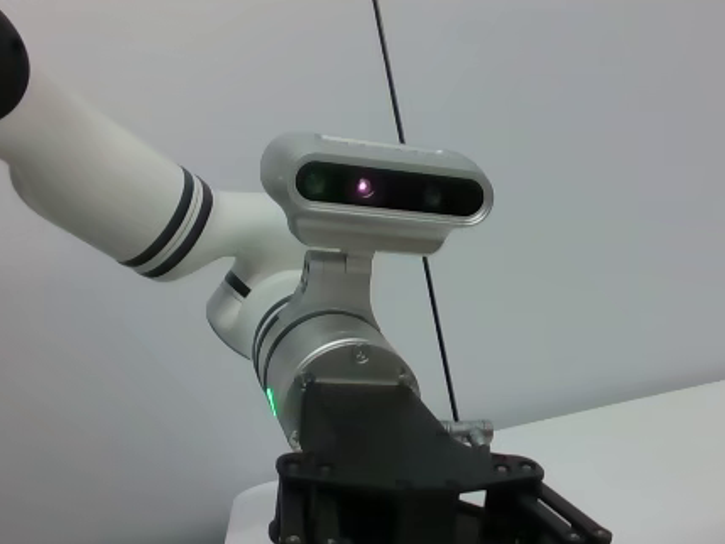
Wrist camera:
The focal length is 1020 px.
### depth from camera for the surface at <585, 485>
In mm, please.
about 701 millimeters

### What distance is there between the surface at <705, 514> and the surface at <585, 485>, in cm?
about 10 centimeters

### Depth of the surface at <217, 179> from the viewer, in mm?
about 837 millimeters

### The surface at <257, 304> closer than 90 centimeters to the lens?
yes

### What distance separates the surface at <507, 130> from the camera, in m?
about 0.84 meters

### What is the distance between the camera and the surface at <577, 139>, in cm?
about 84 centimeters

